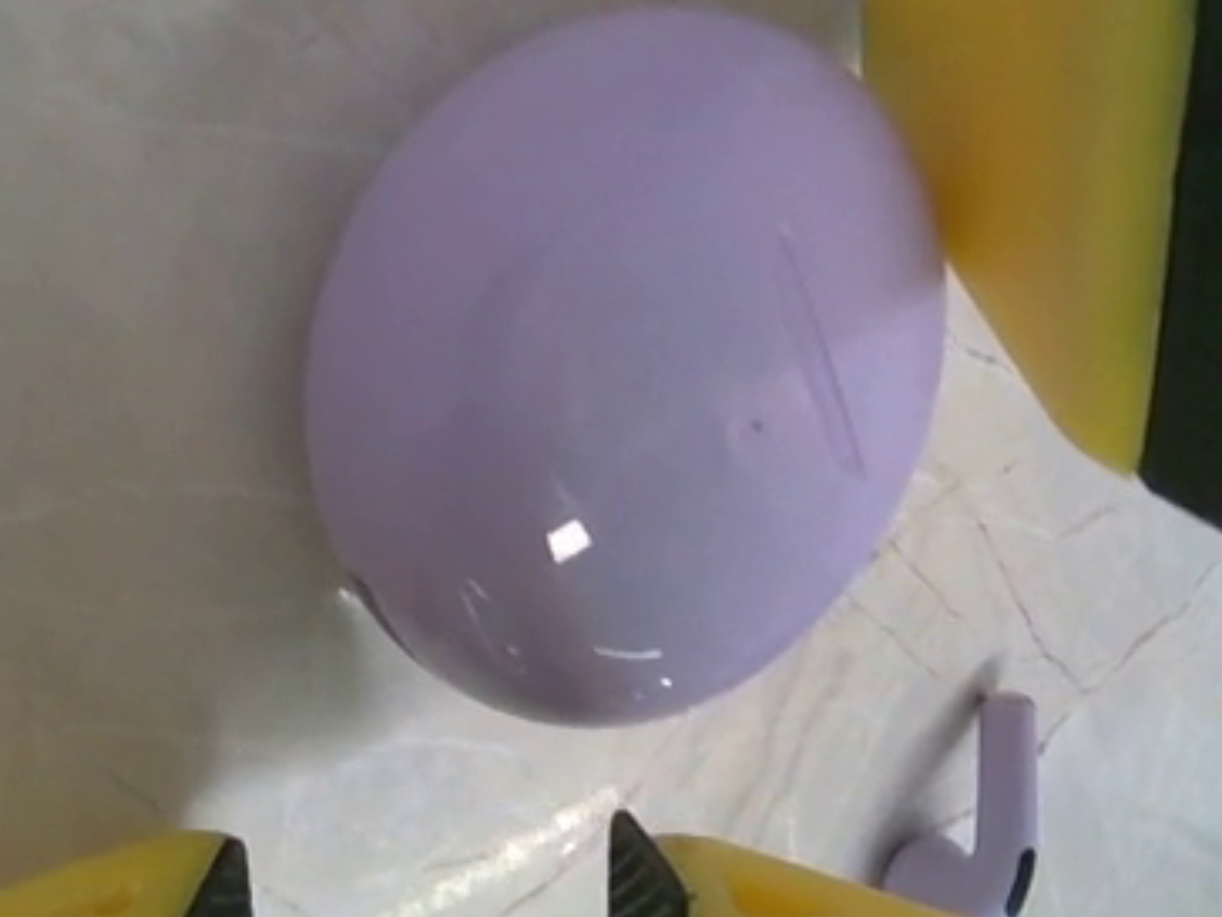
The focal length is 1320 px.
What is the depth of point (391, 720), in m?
0.103
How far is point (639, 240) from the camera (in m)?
0.077
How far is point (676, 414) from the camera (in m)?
0.079
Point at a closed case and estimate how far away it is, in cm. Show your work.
Position in the image: (626, 367)
Edge pixels: (460, 689), (788, 34)
Span in the image = sqrt((788 - 460)^2 + (689 - 34)^2) = 733 px
Actual span ≈ 4.7 cm
Depth = focal length * actual span / span in the image = 1320 * 4.7 / 733 = 8.5 cm
